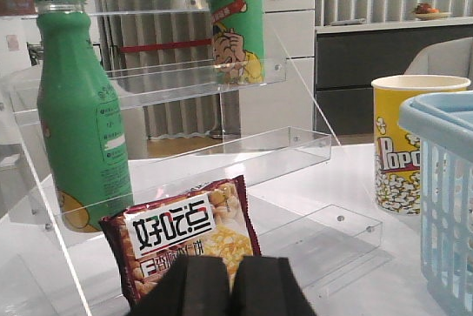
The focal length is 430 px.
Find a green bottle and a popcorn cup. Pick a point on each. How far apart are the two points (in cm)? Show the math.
Green bottle: at (83, 122), depth ≈ 34.2 cm
Popcorn cup: at (407, 143), depth ≈ 55.8 cm
Offset across the image ≈ 34.7 cm
Depth offset = 55.8 - 34.2 = 21.6 cm
Distance = √(offset across the image² + depth offset²) = √(34.7² + 21.6²) = 40.9 cm
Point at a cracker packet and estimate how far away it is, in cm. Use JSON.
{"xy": [184, 235], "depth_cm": 36.8}
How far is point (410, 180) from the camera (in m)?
0.574
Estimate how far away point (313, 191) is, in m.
0.703
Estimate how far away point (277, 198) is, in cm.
68.3
